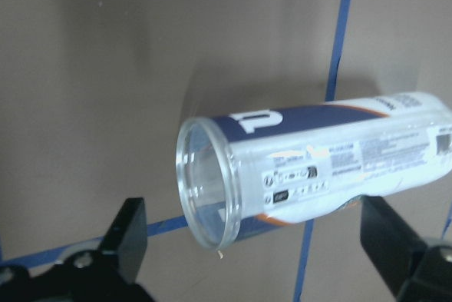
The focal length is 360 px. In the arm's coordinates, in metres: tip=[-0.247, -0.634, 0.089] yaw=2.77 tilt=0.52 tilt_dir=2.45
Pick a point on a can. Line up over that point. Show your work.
Can: at (262, 170)
Where the gripper would land: (215, 167)
Offset right in the picture ≈ 0.024 m
Offset up in the picture ≈ -0.004 m
Picture right, in the arm's axes = (cos(yaw), sin(yaw)) = (cos(2.77), sin(2.77)) = (-0.932, 0.363)
Picture up, in the arm's axes = (-sin(yaw), cos(yaw)) = (-0.363, -0.932)
Move = offset right * picture right + offset up * picture up = 0.024 * (-0.932, 0.363) + (-0.004) * (-0.363, -0.932) = (-0.021, 0.012) m
Target = tip + move = (-0.247, -0.634) + (-0.021, 0.012) = (-0.268, -0.622) m
Length of the move = sqrt((-0.021)^2 + 0.012^2) = 0.024 m
Lined up before the move (within 0.02 m)? 0.024 >= 0.02, so no
